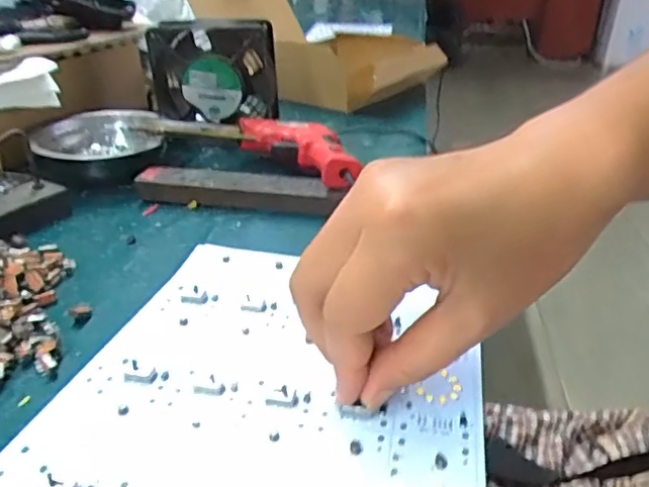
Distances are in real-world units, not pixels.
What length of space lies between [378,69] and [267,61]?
0.181m

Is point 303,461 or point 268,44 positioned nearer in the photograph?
point 303,461

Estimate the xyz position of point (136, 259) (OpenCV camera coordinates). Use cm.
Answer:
(-13.2, 1.1, 40.9)

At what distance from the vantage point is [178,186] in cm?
47.4

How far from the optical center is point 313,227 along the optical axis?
44.4cm

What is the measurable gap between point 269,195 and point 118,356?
0.221 metres

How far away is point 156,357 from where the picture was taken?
0.262m

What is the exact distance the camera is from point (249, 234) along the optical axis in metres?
0.441

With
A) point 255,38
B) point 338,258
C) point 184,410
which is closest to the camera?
point 338,258

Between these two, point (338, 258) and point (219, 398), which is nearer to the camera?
point (338, 258)

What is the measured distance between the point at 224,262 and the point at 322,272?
13.2 centimetres

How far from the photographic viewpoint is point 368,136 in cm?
59.5

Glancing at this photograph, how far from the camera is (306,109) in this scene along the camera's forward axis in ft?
2.112

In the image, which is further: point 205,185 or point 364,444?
point 205,185

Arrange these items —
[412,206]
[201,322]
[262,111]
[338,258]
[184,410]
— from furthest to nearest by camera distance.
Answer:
[262,111], [201,322], [184,410], [338,258], [412,206]

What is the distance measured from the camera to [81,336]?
333mm

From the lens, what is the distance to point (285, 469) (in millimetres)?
213

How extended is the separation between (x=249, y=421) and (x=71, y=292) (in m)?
0.197

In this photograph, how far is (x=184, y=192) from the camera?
1.556 feet

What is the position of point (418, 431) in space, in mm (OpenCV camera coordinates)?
(37, 74, 229)

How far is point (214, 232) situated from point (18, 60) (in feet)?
0.829

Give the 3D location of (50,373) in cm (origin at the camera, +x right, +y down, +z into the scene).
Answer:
(-14.3, 6.8, 30.3)

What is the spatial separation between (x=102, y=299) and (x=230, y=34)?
30.2 cm
